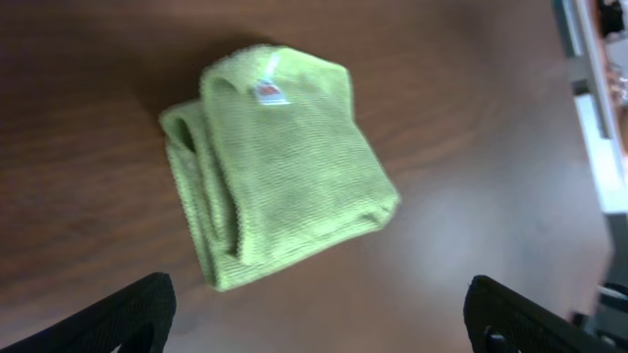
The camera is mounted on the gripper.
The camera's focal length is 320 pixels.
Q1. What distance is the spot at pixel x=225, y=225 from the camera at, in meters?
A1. Looks like 0.169m.

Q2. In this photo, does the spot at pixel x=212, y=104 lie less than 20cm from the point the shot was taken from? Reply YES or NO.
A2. YES

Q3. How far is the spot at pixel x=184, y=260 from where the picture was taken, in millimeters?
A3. Somewhere near 186mm.

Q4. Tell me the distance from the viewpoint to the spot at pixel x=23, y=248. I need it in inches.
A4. Around 5.7in.

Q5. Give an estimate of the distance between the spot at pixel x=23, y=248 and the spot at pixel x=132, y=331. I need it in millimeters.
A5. 112mm

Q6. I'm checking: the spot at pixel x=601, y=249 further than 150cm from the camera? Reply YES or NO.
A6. NO

